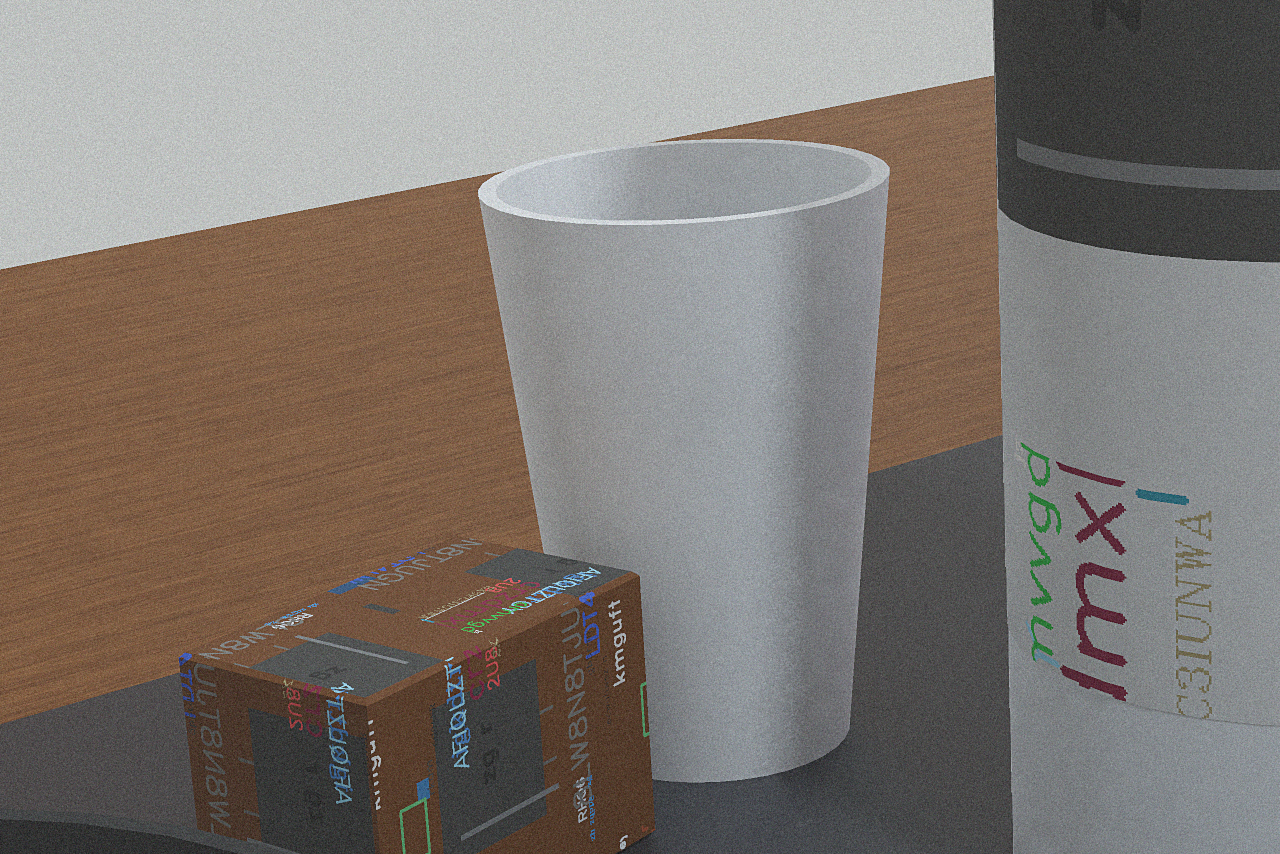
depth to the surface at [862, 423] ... 19.0 inches.
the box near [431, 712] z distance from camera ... 16.5 inches.
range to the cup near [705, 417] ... 18.2 inches.
